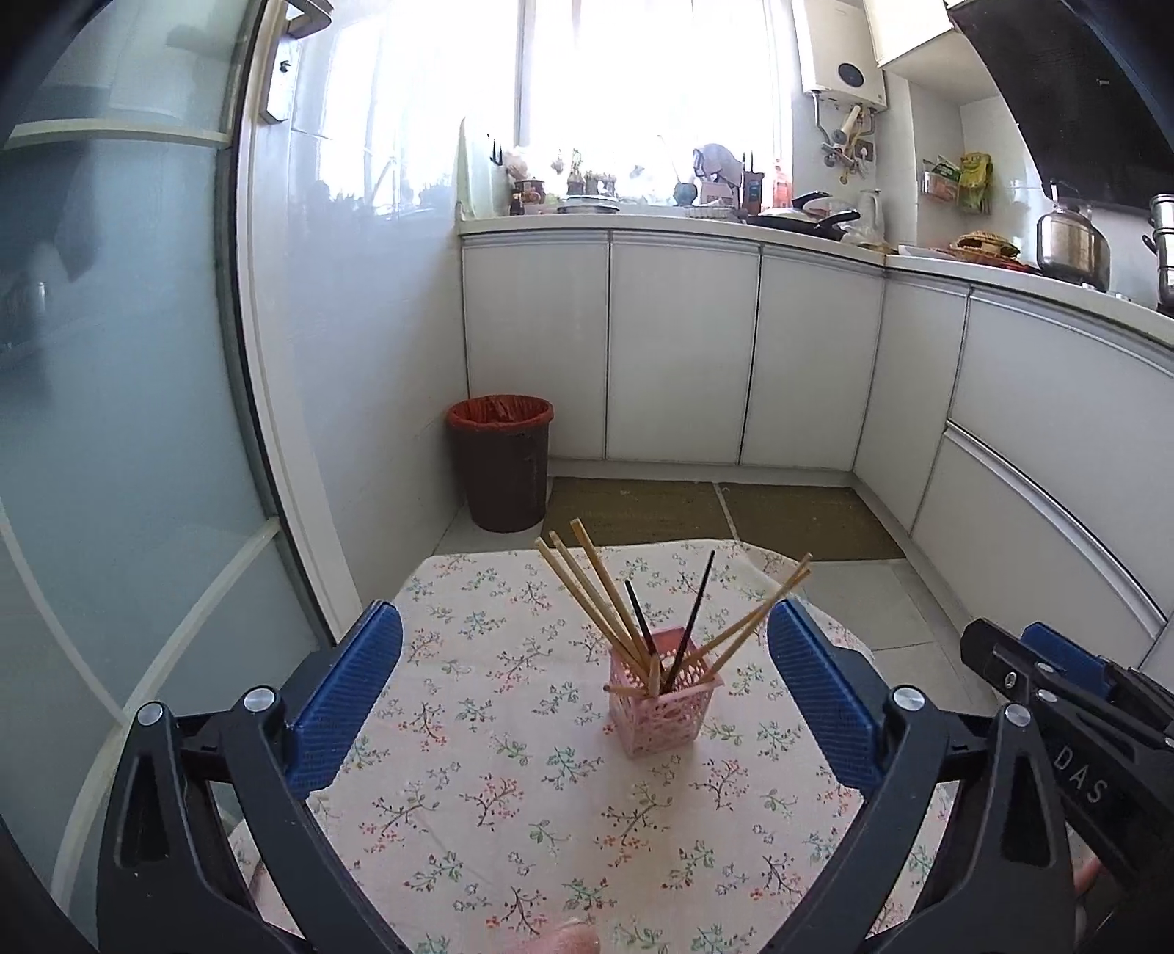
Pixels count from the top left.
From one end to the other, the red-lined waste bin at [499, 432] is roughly 36.8 cm.
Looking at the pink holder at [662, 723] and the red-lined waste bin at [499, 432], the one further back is the red-lined waste bin.
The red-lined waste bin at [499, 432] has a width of 22.9 cm.
